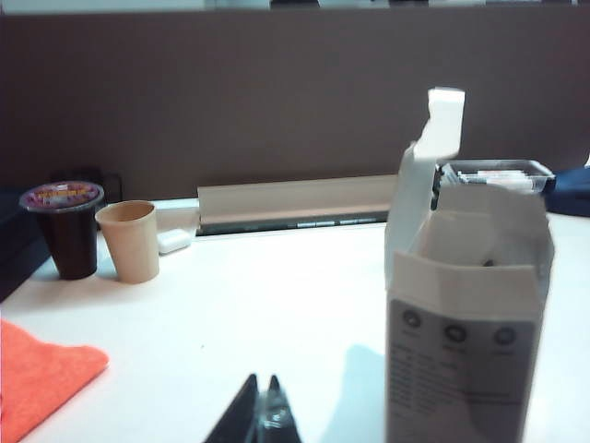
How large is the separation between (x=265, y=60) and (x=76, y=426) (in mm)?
592

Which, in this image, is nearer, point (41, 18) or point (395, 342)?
point (395, 342)

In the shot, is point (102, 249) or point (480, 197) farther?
point (102, 249)

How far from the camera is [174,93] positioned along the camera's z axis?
28.50 inches

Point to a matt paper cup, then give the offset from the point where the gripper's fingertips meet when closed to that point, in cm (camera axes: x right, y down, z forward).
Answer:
(129, 242), offset (-21.2, -1.3, 44.1)

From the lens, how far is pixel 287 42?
71.0 cm

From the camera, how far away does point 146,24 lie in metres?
0.677

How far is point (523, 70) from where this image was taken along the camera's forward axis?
2.545ft

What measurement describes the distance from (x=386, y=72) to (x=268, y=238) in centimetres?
36.4

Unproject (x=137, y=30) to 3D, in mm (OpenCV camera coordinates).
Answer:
(-266, -309, 678)

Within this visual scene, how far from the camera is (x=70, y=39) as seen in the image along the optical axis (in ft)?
2.207

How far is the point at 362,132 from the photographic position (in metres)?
0.791

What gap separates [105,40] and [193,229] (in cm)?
33.5

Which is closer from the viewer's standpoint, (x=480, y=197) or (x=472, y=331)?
(x=472, y=331)

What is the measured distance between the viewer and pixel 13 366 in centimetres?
41.3

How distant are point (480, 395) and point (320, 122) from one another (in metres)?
0.612

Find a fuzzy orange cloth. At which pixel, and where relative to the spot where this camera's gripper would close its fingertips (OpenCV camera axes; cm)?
(42, 375), offset (-23.2, 10.3, 29.4)

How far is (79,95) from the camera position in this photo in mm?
708

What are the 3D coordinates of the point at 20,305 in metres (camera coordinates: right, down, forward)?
(-0.353, 0.104, 0.525)
